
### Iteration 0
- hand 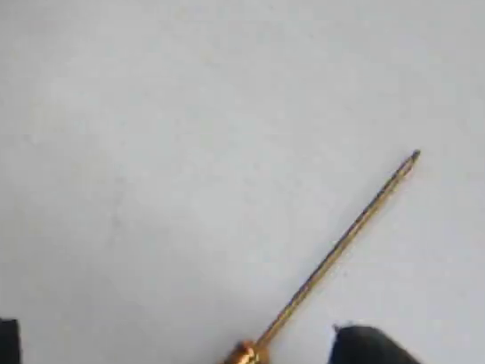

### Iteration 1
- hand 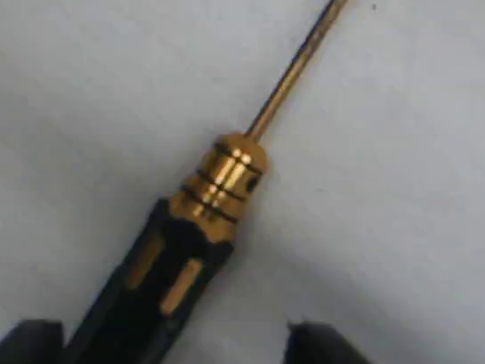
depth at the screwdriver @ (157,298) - 0.159 meters.
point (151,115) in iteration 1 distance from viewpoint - 0.172 meters.
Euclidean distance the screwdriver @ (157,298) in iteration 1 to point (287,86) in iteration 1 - 0.052 meters.
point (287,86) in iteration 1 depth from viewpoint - 0.169 meters.
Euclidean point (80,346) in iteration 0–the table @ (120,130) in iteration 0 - 0.077 meters.
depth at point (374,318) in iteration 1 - 0.171 meters.
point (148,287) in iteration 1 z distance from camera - 0.159 meters.
